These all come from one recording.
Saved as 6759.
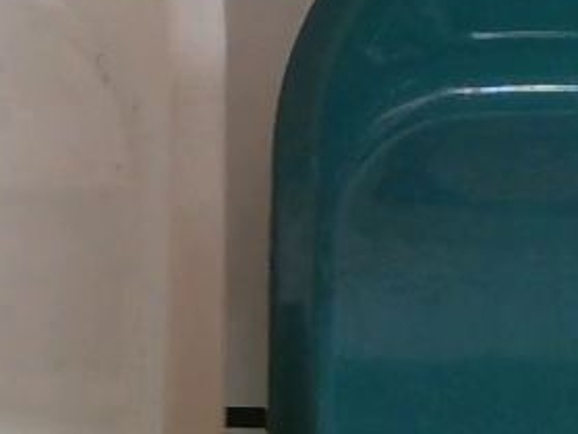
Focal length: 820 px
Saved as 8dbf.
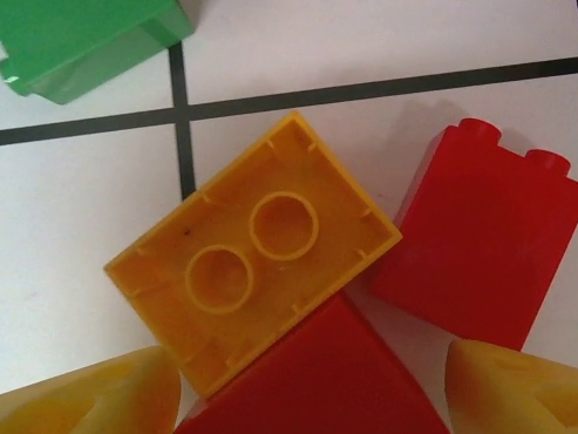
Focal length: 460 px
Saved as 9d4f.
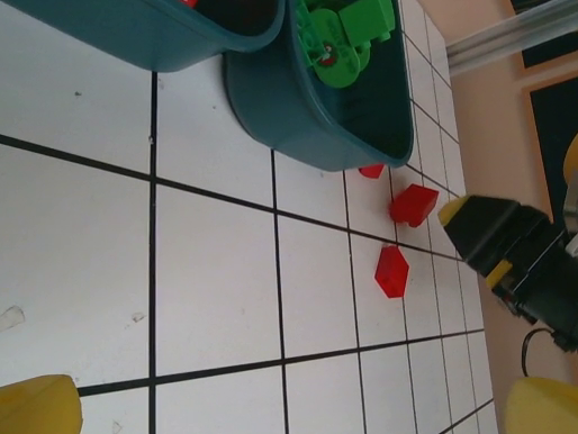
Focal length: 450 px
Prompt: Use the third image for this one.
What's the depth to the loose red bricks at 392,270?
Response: Estimated at 41.0 cm.

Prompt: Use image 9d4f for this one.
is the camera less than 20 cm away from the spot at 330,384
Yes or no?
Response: No.

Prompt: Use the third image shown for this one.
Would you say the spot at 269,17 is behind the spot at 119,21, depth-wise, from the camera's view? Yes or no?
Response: Yes.

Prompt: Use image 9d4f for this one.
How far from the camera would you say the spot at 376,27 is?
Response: 33.1 cm.

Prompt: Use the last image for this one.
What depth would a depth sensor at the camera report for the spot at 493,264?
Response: Roughly 34.2 cm.

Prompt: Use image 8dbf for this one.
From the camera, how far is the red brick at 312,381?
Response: About 8.0 cm.

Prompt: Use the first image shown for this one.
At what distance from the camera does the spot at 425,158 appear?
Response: That's 17.1 cm.

